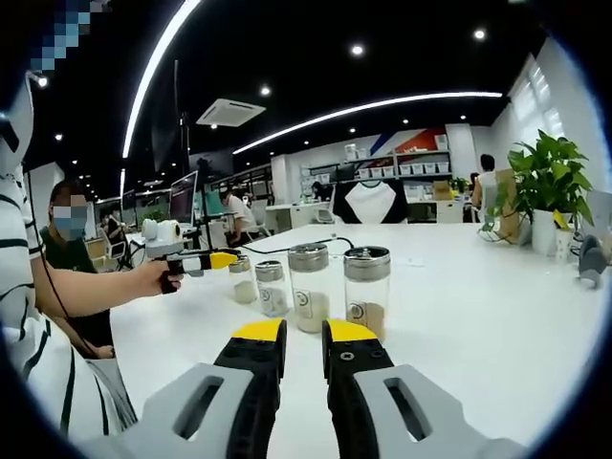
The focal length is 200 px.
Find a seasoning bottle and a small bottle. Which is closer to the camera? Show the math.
Seasoning bottle: at (366, 263), depth ≈ 19.4 cm
Small bottle: at (309, 258), depth ≈ 24.9 cm
Comparison: 19.4 < 24.9
Answer: seasoning bottle
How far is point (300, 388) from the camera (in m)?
0.163
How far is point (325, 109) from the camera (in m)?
3.849
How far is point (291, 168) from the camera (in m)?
5.895
